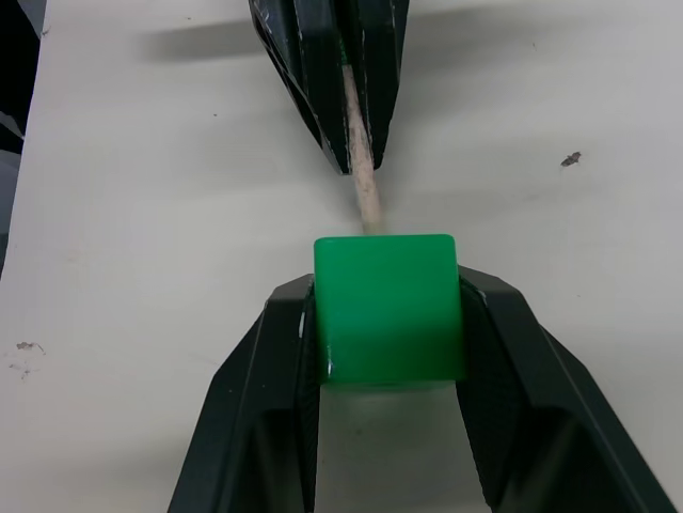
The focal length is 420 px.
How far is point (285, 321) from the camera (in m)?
0.070
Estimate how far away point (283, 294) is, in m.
0.079
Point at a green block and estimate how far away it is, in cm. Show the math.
Position in the image: (387, 291)
Edge pixels: (383, 236), (393, 383)
Size in the image = sqrt((393 - 383)^2 + (383 - 236)^2) = 147 px
True size: about 2.7 cm
Distance = focal length * true size / size in the image = 420 * 2.7 / 147 = 7.7 cm
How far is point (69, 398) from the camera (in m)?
0.097
